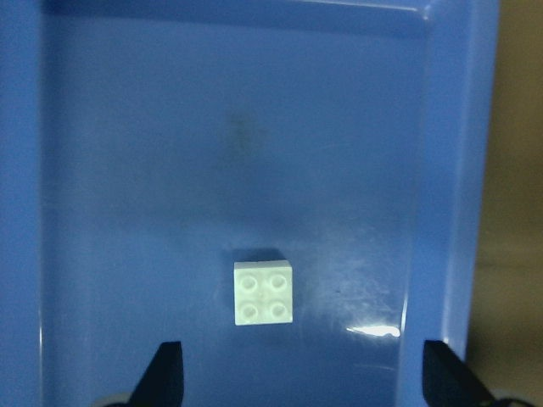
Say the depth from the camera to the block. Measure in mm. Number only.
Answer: 218
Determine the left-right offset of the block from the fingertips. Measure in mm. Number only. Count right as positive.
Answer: -19
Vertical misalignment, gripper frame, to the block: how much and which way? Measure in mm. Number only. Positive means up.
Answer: 7
